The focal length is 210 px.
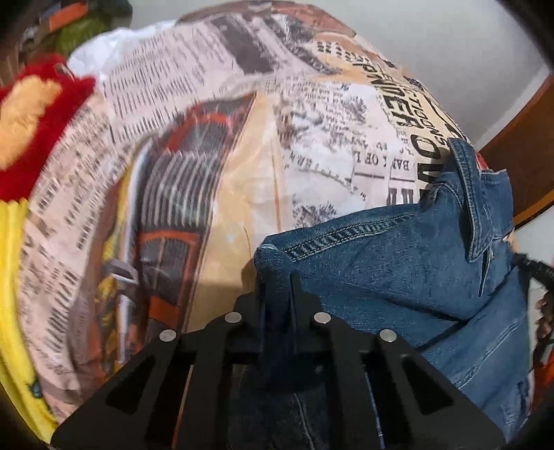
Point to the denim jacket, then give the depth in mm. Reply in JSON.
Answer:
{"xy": [398, 263], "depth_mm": 120}

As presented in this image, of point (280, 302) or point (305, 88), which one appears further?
point (305, 88)

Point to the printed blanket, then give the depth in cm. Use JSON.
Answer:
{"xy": [215, 145], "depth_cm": 14.2}

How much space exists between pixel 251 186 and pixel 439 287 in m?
0.156

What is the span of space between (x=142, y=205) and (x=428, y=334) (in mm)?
201

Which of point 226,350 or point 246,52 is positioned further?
point 246,52

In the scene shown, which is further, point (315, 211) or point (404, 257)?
point (315, 211)

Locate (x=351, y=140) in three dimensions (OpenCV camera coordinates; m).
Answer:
(0.063, -0.070, 0.164)

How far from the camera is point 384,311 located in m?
0.106

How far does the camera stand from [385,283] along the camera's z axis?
0.370ft

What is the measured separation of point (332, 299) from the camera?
0.110 meters

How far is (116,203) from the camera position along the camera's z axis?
107 mm

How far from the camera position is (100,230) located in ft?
0.342

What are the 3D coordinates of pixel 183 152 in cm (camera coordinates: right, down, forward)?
(-6.5, -4.9, 13.2)

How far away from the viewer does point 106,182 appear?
11.8 cm

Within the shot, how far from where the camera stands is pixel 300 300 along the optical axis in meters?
0.090

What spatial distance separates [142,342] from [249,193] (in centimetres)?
12.5

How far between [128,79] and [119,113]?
6.8cm

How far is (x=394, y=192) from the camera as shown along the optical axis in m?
0.157
